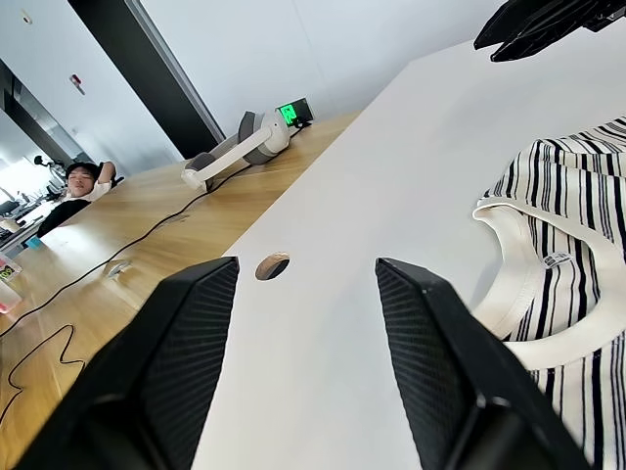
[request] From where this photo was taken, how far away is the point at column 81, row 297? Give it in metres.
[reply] 0.59 m
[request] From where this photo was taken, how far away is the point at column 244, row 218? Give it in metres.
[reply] 0.52 m
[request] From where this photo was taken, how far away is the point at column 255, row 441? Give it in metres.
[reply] 0.21 m
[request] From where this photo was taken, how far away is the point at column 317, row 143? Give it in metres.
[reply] 0.64 m
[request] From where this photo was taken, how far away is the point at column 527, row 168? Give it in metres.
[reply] 0.28 m
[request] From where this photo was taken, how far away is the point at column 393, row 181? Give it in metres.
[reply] 0.38 m
